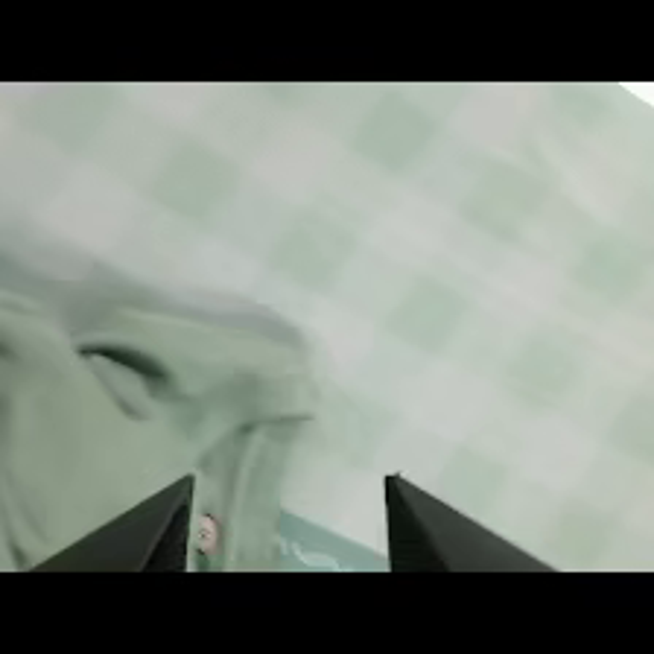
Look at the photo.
Question: depth of the surface at (302,465)
(A) 22.5 cm (B) 38.4 cm
Answer: B

Question: What depth does the camera see the surface at (629,264) at?
(A) 39.9 cm (B) 79.1 cm
Answer: A

Question: Determine whether the surface at (497,541) is positioned farther from the camera than the surface at (313,445).
(A) Yes (B) No
Answer: B

Question: Say the depth of the surface at (605,170).
(A) 39.4 cm (B) 61.5 cm
Answer: A

Question: How much distance separates the camera from the surface at (506,448)?
(A) 76.8 cm (B) 39.8 cm
Answer: B

Question: Not the pixel distance, the real one: how far is the surface at (497,541) from the surface at (605,170)?
(A) 52.5 cm (B) 32.4 cm
Answer: B

